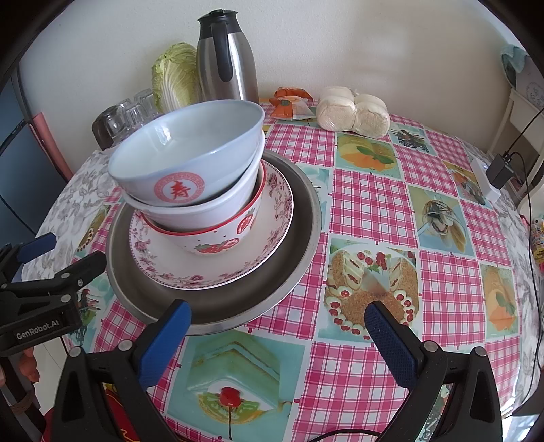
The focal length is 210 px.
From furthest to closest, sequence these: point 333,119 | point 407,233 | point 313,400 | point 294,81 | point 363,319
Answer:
1. point 294,81
2. point 333,119
3. point 407,233
4. point 363,319
5. point 313,400

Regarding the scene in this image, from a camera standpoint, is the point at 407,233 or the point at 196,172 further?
the point at 407,233

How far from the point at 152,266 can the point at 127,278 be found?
0.031 meters

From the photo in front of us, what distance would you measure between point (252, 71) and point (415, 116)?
46.8 cm

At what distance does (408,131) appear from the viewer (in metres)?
0.378

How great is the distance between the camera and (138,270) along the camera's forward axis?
17.6cm

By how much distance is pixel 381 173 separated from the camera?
0.964 feet

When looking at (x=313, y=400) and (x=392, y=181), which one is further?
(x=392, y=181)

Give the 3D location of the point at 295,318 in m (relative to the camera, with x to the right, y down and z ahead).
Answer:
(0.019, 0.076, 0.193)

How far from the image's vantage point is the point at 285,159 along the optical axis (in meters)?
0.233

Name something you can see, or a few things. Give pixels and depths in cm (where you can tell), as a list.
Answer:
- white bowl (204,211): 11.5 cm
- pale blue bowl (190,150): 15.1 cm
- round metal pan (299,245): 17.9 cm
- floral plate (272,231): 20.3 cm
- strawberry bowl (221,245): 16.7 cm
- power adapter (500,170)

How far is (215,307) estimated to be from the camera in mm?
166

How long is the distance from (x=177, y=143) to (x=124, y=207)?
120mm

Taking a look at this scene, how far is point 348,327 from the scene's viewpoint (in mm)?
183

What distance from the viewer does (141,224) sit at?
0.657 feet

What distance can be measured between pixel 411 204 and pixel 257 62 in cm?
52.3

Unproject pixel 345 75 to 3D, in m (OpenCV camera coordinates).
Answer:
(0.186, -0.435, 0.404)

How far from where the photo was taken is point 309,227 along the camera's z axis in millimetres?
184
